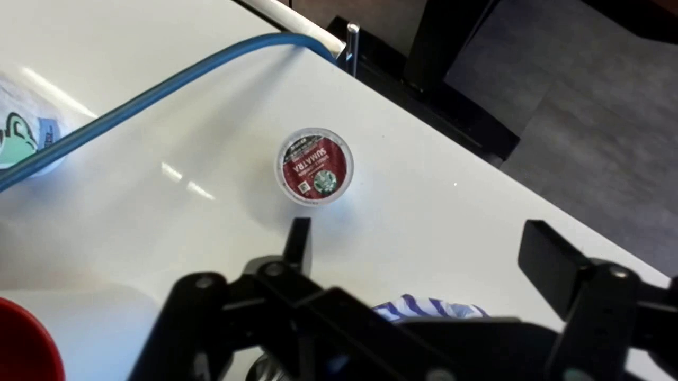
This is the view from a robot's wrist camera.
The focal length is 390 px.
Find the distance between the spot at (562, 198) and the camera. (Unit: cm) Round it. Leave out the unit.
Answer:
122
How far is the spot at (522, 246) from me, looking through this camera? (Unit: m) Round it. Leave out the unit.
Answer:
0.16
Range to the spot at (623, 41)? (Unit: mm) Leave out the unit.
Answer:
1302
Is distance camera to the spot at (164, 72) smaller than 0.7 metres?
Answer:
Yes.
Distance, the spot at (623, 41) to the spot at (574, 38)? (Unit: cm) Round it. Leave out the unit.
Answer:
16
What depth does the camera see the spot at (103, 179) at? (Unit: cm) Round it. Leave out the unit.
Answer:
29
